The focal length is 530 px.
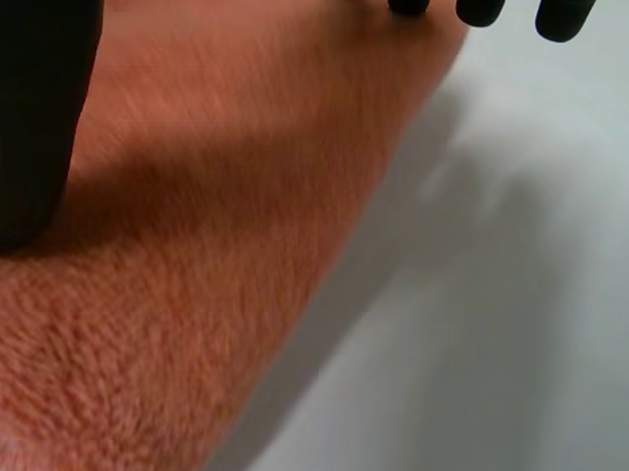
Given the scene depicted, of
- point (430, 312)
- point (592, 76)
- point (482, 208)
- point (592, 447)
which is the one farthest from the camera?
point (592, 76)

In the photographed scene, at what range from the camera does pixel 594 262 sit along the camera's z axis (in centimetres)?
18.0

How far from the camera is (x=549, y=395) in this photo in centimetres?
14.6

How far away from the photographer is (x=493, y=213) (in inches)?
7.81

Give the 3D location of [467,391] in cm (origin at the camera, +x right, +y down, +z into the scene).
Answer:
(4.3, 4.3, 15.0)

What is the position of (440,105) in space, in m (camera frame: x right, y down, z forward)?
(0.062, -0.064, 0.256)

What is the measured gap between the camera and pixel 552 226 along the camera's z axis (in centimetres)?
19.3

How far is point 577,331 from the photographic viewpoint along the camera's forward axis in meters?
0.16

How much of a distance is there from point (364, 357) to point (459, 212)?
0.240ft

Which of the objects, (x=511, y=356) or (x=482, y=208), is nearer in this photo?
(x=511, y=356)

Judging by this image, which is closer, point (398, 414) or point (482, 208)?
point (398, 414)

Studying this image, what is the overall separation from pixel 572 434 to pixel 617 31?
299 millimetres

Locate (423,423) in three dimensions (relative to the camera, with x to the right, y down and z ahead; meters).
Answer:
(0.029, 0.050, 0.144)

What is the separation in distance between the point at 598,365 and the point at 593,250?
0.05m

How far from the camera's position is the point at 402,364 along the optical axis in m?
0.16

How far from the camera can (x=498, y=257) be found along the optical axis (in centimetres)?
18.3

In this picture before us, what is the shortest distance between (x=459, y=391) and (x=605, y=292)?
0.204 feet

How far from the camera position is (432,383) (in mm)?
151

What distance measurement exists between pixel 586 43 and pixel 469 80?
4.07 inches

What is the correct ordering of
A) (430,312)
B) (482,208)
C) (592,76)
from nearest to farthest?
(430,312)
(482,208)
(592,76)

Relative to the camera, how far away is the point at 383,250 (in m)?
0.19

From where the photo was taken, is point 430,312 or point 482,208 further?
point 482,208
